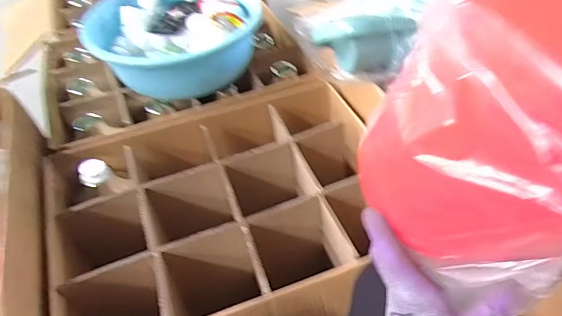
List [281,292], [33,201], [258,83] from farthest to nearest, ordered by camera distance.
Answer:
1. [258,83]
2. [33,201]
3. [281,292]

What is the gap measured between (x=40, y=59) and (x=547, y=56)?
1.242m

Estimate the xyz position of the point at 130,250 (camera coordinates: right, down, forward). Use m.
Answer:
(-0.294, 0.183, 0.885)

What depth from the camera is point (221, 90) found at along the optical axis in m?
0.996

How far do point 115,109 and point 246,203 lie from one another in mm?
380

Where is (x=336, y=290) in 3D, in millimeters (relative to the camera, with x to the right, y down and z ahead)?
(85, 202, 653)

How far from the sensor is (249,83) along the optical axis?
3.344 feet

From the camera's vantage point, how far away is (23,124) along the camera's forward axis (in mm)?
860

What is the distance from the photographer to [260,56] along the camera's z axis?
3.438 feet

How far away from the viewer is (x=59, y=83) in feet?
3.475

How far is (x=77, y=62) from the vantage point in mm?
1162

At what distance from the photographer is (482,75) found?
7.59 inches

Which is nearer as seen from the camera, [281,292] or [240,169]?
[281,292]

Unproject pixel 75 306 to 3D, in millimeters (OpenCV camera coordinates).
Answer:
(-300, 220, 669)

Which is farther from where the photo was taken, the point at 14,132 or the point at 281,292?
the point at 14,132

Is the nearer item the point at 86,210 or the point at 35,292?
the point at 35,292

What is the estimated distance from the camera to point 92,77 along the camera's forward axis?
109.1 centimetres

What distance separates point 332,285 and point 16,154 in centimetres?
58.7

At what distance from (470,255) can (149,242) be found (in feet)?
1.831

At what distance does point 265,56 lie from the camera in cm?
104.7

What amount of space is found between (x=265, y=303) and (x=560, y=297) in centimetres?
40.0

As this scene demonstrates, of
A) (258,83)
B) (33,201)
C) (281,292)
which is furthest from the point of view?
(258,83)

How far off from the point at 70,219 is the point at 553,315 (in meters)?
0.759
